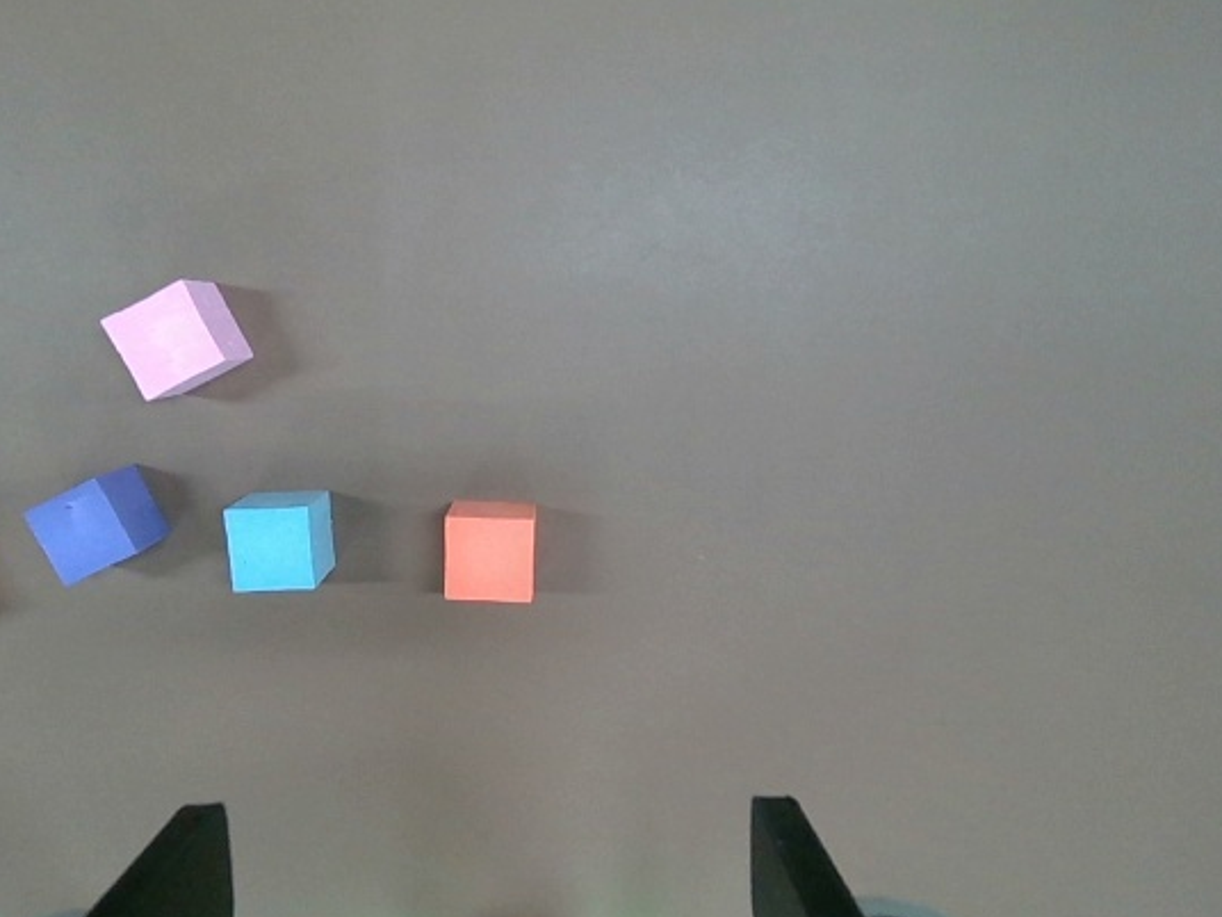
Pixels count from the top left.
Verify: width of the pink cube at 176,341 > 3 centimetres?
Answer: Yep.
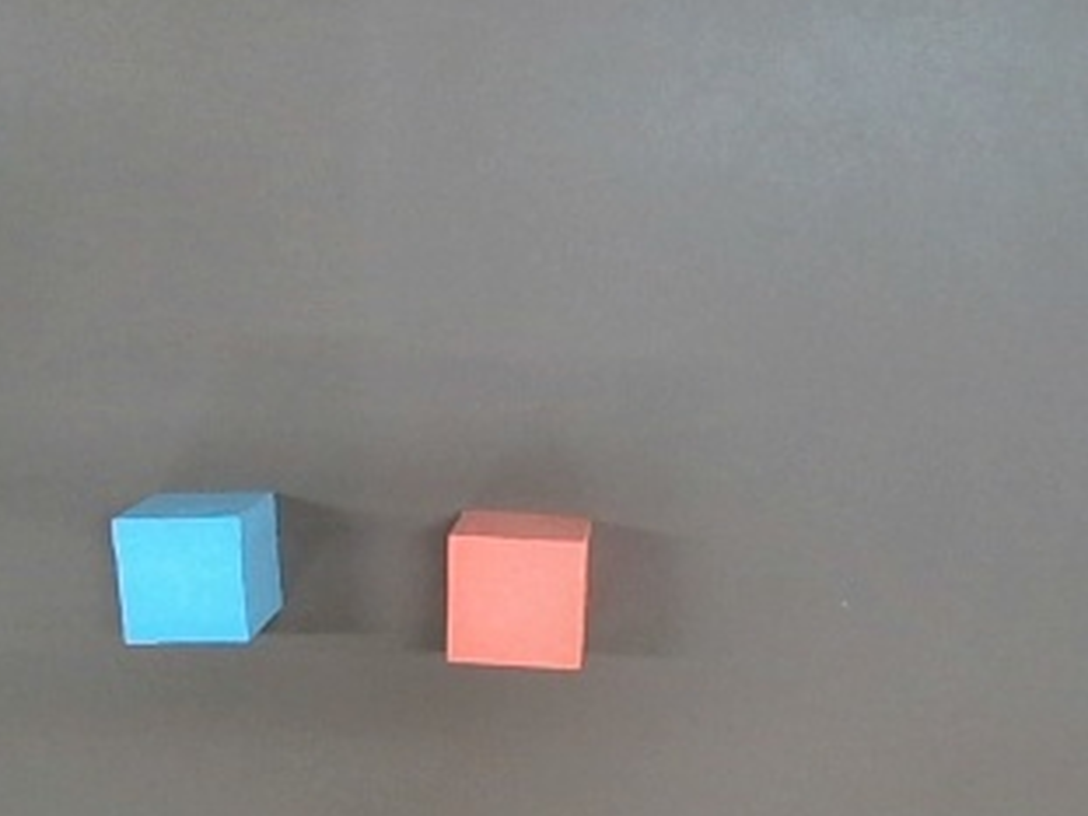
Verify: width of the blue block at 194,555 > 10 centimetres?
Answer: Nope.
